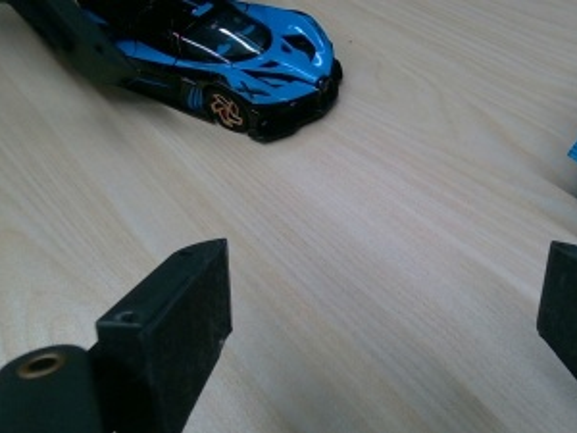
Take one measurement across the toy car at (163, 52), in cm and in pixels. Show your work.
True size ≈ 12.2 cm
Edge pixels: (33, 26), (336, 87)
Apparent size = √((336 - 33)² + (87 - 26)²) = 309 px
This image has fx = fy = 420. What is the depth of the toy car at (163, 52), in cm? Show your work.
Distance from the camera = focal length × true size / apparent size = 420 × 12.2 / 309 = 16.6 cm
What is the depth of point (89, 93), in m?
0.206
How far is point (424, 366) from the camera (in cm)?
12.3
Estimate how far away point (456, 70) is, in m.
0.212
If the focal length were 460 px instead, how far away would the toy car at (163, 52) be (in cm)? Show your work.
Distance from the camera = focal length × true size / apparent size = 460 × 12.2 / 309 = 18.2 cm
